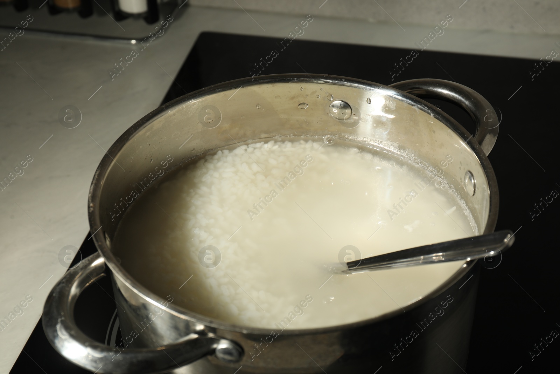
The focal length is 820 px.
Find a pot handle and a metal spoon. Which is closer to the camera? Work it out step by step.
Pot handle: at (462, 101), depth ≈ 54.5 cm
Metal spoon: at (435, 253), depth ≈ 46.1 cm
Compare the depths: 46.1 < 54.5
Closer to the camera: metal spoon
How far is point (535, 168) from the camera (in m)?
0.679
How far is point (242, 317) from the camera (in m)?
0.499
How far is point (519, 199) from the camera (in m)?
0.649
